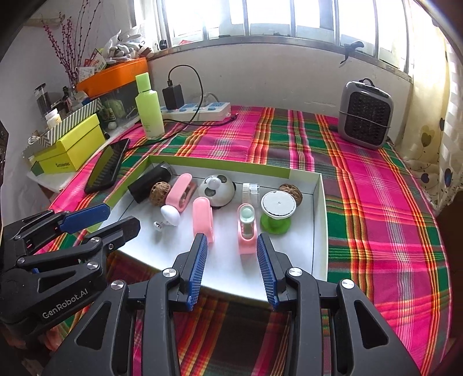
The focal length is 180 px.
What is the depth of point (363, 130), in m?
0.27
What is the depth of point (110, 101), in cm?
43.1
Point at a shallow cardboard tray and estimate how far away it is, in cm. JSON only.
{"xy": [232, 273], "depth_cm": 15.2}
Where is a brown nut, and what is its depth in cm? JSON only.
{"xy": [288, 188], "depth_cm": 18.8}
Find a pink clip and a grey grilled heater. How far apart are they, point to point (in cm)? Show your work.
Pink clip: at (181, 193), depth ≈ 19.9 cm
Grey grilled heater: at (365, 110), depth ≈ 24.0 cm
Offset across the image ≈ 35.5 cm
Depth offset = 24.0 - 19.9 = 4.1 cm
Distance = √(offset across the image² + depth offset²) = √(35.5² + 4.1²) = 35.7 cm
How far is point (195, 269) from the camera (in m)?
0.08
